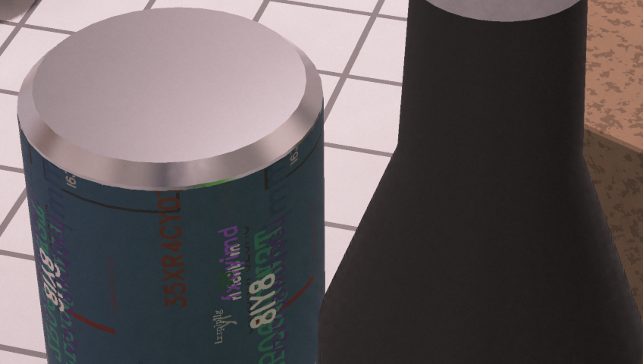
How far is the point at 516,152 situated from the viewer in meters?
0.33

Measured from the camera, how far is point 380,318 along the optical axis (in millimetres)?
347

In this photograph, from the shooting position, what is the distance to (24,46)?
69.3 centimetres

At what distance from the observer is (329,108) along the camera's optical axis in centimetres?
66.3

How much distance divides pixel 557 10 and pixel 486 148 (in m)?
0.03

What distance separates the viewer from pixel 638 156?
51.9cm

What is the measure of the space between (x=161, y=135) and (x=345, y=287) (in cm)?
11.8

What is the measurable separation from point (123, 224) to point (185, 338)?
0.04m

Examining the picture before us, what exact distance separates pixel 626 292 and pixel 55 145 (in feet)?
0.53

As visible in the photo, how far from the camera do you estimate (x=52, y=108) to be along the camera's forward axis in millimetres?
473

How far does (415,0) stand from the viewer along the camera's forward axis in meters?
0.32

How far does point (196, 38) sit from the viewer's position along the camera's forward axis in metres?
0.50

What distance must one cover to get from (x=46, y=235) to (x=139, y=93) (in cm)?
4.1

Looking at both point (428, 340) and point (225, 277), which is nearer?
point (428, 340)

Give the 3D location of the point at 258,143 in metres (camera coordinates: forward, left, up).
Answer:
(0.462, 0.014, 0.009)

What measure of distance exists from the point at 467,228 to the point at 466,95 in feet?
0.08

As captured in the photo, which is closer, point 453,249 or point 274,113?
point 453,249

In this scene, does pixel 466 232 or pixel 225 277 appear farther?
pixel 225 277

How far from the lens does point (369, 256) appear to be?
349 mm

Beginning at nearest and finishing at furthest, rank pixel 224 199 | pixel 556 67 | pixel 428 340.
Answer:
pixel 556 67 → pixel 428 340 → pixel 224 199

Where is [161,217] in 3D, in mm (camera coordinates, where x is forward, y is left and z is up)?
(460, 37, -8)

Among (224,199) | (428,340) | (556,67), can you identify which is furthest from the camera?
(224,199)

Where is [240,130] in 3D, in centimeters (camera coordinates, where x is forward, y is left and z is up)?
(46.6, 1.9, 1.2)
